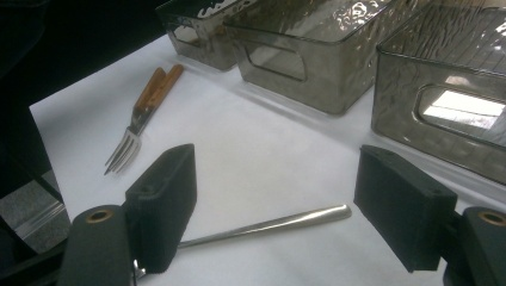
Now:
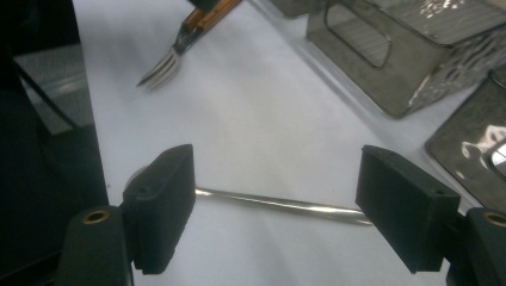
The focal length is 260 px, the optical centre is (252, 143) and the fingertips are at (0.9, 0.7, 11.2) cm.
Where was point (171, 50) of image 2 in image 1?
[127, 132]
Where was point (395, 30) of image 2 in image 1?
[300, 45]
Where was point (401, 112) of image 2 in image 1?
[342, 108]
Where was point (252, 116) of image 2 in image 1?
[214, 161]
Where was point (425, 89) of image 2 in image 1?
[352, 83]
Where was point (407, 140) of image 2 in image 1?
[356, 129]
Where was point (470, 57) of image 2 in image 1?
[371, 45]
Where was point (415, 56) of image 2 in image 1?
[324, 59]
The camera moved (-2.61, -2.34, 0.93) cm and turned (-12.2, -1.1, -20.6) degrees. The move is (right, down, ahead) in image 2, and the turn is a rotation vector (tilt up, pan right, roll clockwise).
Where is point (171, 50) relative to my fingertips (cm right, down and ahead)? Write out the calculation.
Same point in image 1: (127, 132)
Lens distortion: small
Corrected for the turn = (127, 132) rotated by (12.2, 1.1, 20.6) degrees = (149, 32)
Parallax in x = 149 - 171 = -22 px
Pixels from centre = 149 - 252 = -103 px
Depth = (focal length * move right - pixels from centre * move ahead) / parallax = (260 * (-2.61) - (-103) * 0.93) / (-22) = (-678.6 - (-95.79)) / (-22) = -582.81 / (-22) = 26.5 cm
Right of the camera = (x - centre x) * depth / focal length = (171 - 252) * 26.5 / 260 = -8.3 cm
Down from the camera = (y - centre y) * depth / focal length = (50 - 143) * 26.5 / 260 = -9.5 cm
Offset = (right, down, depth) - fingertips = (-8.3, -9.5, 26.5) - (0.9, 0.7, 11.2) = (-9.2, -10.2, 15.3) cm
Is that point where the fingertips would close? no
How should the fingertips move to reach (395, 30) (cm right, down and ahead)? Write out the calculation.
Same point in image 1: (300, 45)
Lens distortion: small
Corrected for the turn = (300, 45) rotated by (12.2, 1.1, 20.6) degrees = (356, 4)
Parallax in x = 356 - 395 = -39 px
Pixels from centre = 356 - 252 = 104 px
Depth = (focal length * move right - pixels from centre * move ahead) / parallax = (260 * (-2.61) - 104 * 0.93) / (-39) = (-678.6 - 96.72) / (-39) = -775.32 / (-39) = 19.9 cm
Right of the camera: about 11.1 cm
Down from the camera: about -8.7 cm
Offset = (right, down, depth) - fingertips = (11.1, -8.7, 19.9) - (0.9, 0.7, 11.2) = (10.2, -9.4, 8.7) cm
Is that point where the fingertips would close? no
